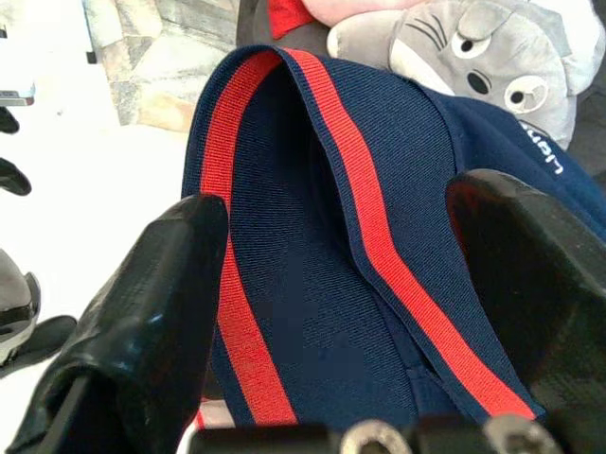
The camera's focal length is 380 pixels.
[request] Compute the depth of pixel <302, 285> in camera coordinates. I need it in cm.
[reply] Pixel <302, 285> sits about 12.9 cm away.
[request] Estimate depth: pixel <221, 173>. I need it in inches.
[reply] Roughly 4.6 in from the viewpoint.
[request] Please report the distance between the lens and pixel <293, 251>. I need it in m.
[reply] Around 0.130 m.
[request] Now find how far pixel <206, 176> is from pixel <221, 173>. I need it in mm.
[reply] Just about 4 mm.
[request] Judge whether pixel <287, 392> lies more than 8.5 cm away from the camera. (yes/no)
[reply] yes
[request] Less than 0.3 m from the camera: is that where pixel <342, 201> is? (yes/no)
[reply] yes
